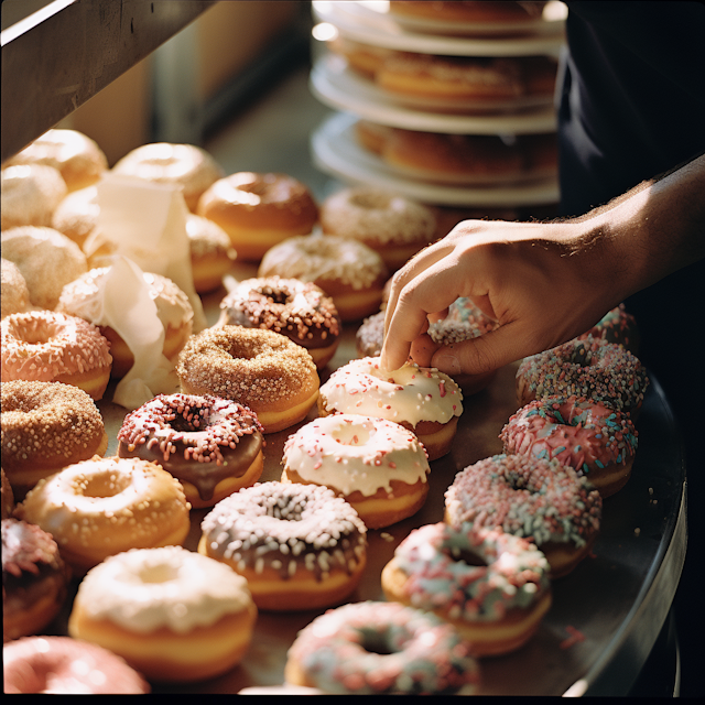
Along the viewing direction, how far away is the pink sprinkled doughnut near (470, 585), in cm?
Looks like 56.8 cm.
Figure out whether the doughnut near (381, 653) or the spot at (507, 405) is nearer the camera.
The doughnut near (381, 653), it seems.
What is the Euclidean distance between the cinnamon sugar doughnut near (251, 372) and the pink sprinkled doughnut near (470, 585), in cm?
Around 23.7 cm, point to point.
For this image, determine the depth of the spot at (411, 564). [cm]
Its depth is about 58.5 cm.
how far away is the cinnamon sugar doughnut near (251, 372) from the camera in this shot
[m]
Estimated at 0.749 m.
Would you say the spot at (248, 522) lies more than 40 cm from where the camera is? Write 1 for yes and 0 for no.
1
